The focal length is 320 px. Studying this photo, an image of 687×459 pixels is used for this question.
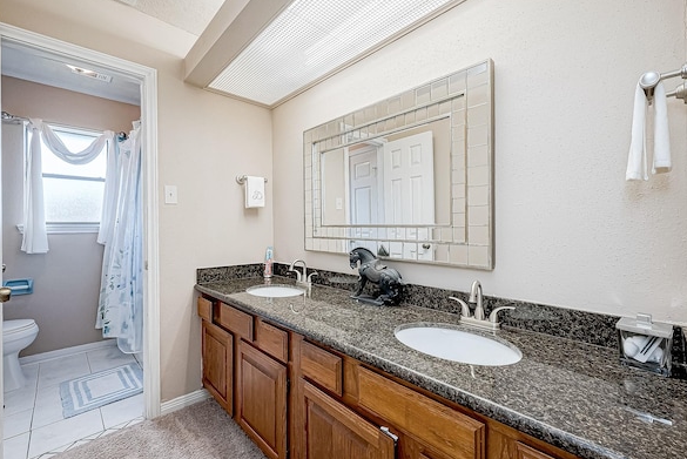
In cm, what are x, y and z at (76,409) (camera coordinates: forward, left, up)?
(208, 171, -115)

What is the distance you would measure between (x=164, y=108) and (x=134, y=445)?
6.32 ft

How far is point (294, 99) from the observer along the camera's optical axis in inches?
89.5

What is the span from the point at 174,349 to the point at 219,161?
1.27 meters

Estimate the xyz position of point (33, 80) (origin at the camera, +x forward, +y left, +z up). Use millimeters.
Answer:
(2666, 2599, 1252)

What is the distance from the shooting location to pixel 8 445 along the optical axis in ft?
5.67

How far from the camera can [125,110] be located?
3135mm

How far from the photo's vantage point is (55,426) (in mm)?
1896

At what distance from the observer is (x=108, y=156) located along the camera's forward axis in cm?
298

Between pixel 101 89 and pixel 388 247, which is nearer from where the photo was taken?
pixel 388 247

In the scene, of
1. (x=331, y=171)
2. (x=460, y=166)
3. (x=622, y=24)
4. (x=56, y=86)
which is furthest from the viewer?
(x=56, y=86)

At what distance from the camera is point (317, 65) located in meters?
1.85

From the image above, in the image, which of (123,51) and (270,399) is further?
(123,51)

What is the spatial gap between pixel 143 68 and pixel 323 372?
6.58 ft

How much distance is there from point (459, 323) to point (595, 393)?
0.53 m

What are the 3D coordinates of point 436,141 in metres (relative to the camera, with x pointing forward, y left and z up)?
(1.43, -0.42, 0.40)

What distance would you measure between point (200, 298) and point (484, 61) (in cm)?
205

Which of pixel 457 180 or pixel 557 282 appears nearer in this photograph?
pixel 557 282

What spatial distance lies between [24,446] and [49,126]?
2.45 m

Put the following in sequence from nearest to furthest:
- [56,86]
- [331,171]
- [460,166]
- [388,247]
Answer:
[460,166] → [388,247] → [331,171] → [56,86]

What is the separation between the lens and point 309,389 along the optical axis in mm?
1198

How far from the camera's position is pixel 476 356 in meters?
1.10

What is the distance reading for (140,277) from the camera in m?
2.79
